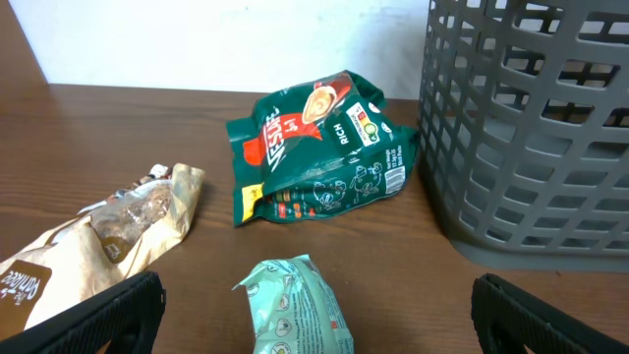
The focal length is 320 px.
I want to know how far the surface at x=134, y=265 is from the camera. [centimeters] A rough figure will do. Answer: 28 cm.
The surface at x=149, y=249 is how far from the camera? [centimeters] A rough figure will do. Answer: 29 cm.
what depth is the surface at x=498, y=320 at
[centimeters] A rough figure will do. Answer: 8 cm.
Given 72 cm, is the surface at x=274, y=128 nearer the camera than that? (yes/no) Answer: Yes.
